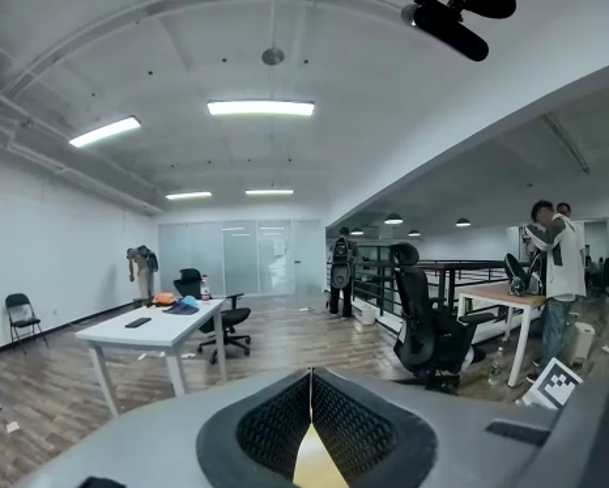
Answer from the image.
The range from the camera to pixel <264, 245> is 610 cm.
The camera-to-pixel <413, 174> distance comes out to 237 cm.
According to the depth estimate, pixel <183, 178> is 530 cm from the camera.
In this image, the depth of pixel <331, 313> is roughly 382 cm.
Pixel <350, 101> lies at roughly 297 cm from the camera.
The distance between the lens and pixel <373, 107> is 308 cm.
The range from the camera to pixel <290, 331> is 283 cm.
